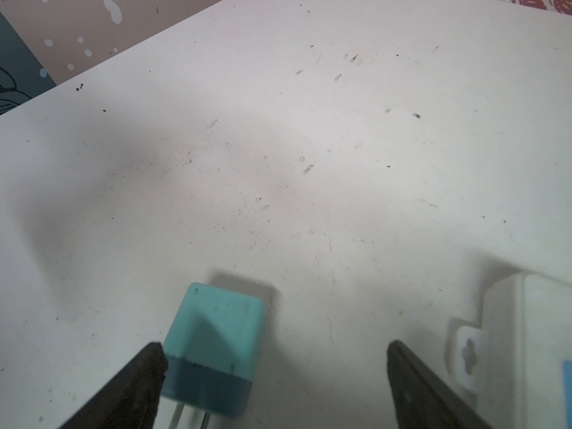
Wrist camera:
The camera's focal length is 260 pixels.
**Question:** Between the teal plug seen at (215, 350) and pixel (93, 409), what's closest to the camera?
**Answer:** Pixel (93, 409)

**Question:** How far away does pixel (473, 194) sit from the point where this was shot?
**Answer:** Roughly 0.18m

**Question:** Compute the norm of the vector from the teal plug seen at (215, 350) to pixel (487, 54).
**Answer:** Roughly 0.35m

**Question:** need distance pixel (473, 194) to pixel (93, 409)
**Answer:** Roughly 0.22m

**Question:** Pixel (340, 167) is how far from the camera?
**Answer:** Roughly 0.20m

**Question:** For pixel (48, 400) and pixel (463, 407), which is farther from the camera?
**Answer:** Pixel (48, 400)

**Question:** Depth of pixel (116, 79) from the viewer?
**Answer:** Roughly 0.27m

**Question:** What distance is there between pixel (48, 400) and pixel (340, 167)?
**Answer:** Roughly 0.21m

